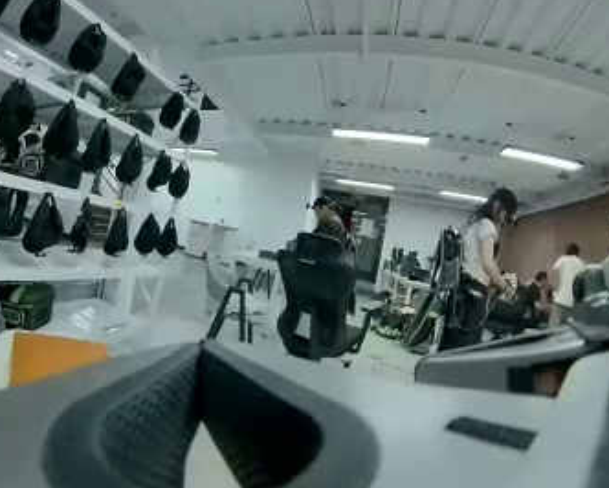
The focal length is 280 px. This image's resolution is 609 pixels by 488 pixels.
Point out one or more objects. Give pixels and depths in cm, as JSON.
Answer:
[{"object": "orange pillow", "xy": [52, 354], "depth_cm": 75.5}]

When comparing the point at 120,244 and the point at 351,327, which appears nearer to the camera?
the point at 120,244

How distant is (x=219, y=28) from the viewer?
6.878ft

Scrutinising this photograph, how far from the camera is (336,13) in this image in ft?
6.340

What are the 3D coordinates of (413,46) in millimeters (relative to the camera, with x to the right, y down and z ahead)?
(1032, -1571, 2089)

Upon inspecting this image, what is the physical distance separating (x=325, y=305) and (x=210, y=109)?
4.456m

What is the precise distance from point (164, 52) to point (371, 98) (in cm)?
245.2

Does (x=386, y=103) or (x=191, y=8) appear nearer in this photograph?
(x=191, y=8)

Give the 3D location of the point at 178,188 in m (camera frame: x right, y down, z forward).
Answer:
(-0.825, -0.376, 1.696)

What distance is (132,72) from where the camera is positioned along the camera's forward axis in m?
1.014

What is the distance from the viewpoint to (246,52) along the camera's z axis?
228.5cm

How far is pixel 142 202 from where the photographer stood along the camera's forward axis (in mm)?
1921

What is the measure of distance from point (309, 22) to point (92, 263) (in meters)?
2.563

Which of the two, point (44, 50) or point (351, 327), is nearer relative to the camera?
point (44, 50)

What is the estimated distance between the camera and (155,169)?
1415 mm

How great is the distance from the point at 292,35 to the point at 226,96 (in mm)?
1361

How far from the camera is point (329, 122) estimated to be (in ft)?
13.427

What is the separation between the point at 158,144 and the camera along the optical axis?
4.707ft
